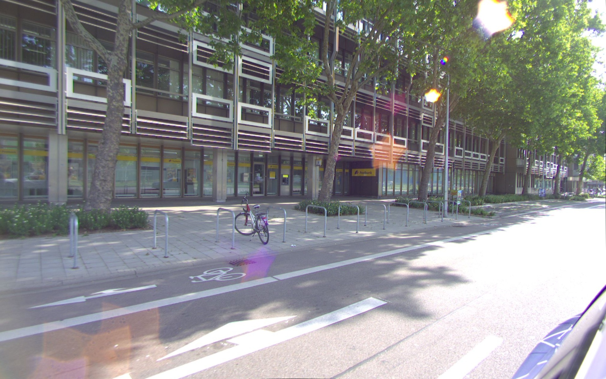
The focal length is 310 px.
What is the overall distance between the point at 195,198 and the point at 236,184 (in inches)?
134

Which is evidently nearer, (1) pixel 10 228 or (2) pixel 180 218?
(1) pixel 10 228

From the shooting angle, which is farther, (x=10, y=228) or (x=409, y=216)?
(x=409, y=216)

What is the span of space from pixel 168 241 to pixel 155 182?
1213 cm

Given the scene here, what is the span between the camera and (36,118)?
1239cm

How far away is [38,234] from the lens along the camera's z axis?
7653mm

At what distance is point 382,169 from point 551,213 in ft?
40.2

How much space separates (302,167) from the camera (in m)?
25.8

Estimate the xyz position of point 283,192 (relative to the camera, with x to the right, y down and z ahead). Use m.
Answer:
(-1.22, 0.51, 24.53)

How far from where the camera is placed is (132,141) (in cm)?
1741

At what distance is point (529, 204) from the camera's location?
25858 millimetres

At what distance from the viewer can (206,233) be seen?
28.9 ft

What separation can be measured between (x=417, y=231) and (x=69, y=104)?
13.9m

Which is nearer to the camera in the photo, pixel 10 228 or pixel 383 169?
pixel 10 228

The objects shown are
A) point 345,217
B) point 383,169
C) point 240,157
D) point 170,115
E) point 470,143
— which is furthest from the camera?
point 470,143

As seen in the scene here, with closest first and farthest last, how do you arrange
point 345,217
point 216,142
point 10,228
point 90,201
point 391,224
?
1. point 10,228
2. point 90,201
3. point 391,224
4. point 345,217
5. point 216,142

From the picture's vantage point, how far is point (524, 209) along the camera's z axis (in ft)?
71.3

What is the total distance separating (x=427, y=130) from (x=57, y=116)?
3148cm

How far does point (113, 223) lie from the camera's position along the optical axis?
874cm

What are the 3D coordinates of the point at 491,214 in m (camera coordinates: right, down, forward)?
(10.56, 1.52, 17.13)

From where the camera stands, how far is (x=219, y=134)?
53.7 ft

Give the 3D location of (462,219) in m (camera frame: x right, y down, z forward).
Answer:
(7.50, 1.51, 14.38)

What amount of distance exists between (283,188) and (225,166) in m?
7.19
